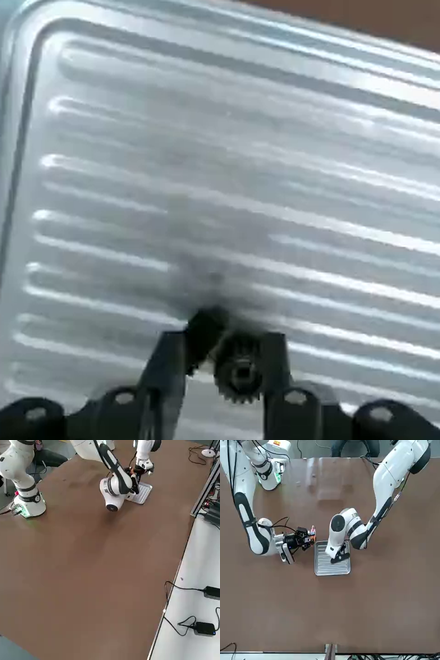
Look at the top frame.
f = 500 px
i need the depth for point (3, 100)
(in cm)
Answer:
16.8
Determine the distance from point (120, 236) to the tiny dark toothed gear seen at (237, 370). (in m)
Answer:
0.063
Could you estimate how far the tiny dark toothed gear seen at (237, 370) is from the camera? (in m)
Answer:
0.179
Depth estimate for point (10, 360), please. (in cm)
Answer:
19.3
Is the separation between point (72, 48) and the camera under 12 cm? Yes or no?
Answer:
no
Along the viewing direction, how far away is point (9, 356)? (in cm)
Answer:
19.3
